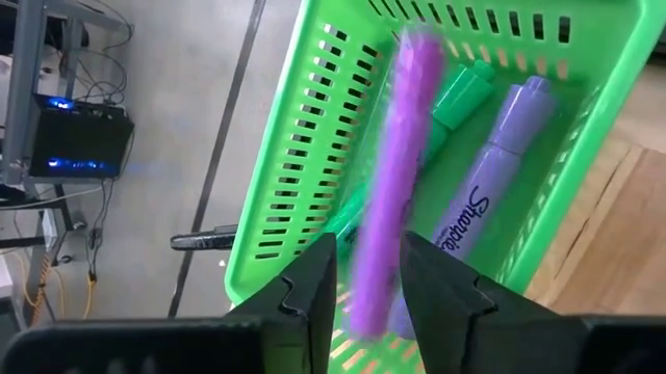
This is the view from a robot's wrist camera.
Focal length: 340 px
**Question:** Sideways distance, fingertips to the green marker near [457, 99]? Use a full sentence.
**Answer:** The lateral shift required before the jaws line up with the green marker near [457, 99] is 4.0 centimeters to the right.

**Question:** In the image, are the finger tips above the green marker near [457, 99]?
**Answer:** No.

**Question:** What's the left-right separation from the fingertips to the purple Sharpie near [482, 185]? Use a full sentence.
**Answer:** The lateral offset of the purple Sharpie near [482, 185] from the gripper fingertips is 4.7 centimeters to the right.

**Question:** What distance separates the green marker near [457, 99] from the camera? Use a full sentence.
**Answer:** The green marker near [457, 99] has a depth from the camera of 14.1 centimeters.

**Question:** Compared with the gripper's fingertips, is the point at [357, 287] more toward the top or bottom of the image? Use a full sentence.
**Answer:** The point at [357, 287] is closer to the bottom edge than the gripper's fingertips.

